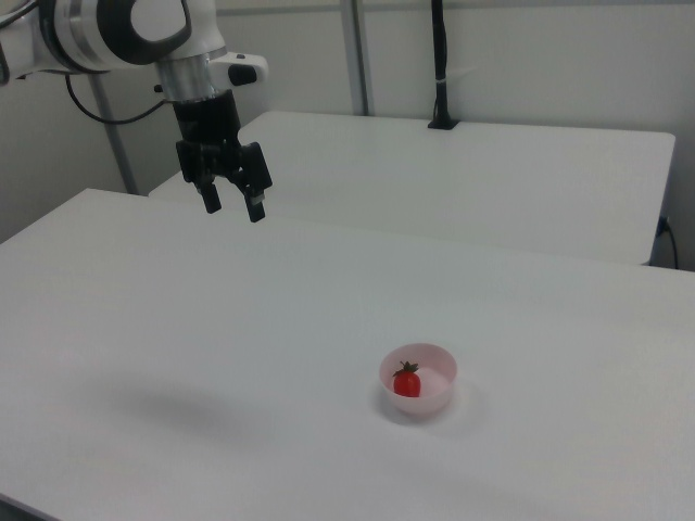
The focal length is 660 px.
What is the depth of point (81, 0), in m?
0.671
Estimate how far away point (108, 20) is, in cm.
66.1
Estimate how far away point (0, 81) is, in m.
0.685
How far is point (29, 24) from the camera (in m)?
0.709
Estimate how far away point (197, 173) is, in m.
0.878
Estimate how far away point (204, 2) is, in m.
0.754
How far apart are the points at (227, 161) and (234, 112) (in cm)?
6.1
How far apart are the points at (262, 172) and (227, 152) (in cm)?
4.9
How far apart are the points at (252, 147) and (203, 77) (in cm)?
9.9
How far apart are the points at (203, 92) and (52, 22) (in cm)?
17.3
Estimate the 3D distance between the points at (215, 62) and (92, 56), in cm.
13.8
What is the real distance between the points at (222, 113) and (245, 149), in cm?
5.3
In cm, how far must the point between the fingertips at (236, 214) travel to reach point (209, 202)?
4.7
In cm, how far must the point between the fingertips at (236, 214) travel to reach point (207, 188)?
5.6
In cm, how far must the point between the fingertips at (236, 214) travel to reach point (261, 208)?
5.6
